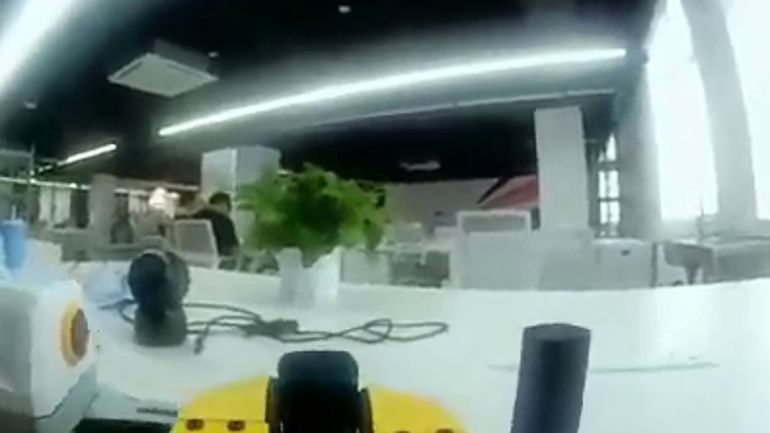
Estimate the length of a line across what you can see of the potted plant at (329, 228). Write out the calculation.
Actual span: about 29.0 cm
Edge pixels: (257, 249), (385, 212)
Span in the image = sqrt((385 - 257)^2 + (249 - 212)^2) = 133 px
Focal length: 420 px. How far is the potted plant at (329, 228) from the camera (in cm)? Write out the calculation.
Depth = focal length * actual span / span in the image = 420 * 29.0 / 133 = 91.6 cm
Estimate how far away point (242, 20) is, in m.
3.10
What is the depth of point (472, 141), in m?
5.16
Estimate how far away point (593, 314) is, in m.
0.66
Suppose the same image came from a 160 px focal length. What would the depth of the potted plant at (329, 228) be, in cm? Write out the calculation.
Depth = focal length * actual span / span in the image = 160 * 29.0 / 133 = 34.9 cm
